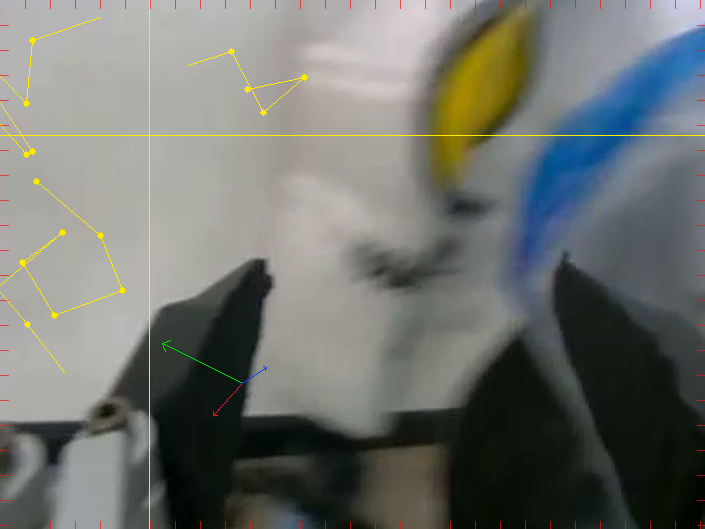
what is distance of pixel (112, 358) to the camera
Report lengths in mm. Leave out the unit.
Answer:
433
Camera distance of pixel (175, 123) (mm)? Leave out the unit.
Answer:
342
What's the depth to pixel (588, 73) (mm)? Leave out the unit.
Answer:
394
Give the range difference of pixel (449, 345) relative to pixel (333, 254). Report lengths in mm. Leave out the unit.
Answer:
197
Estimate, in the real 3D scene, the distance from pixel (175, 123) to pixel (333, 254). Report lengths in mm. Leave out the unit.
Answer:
120
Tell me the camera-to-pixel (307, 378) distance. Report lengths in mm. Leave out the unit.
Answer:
368
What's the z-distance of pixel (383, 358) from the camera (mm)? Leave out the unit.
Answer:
345
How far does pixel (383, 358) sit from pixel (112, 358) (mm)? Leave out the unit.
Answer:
237
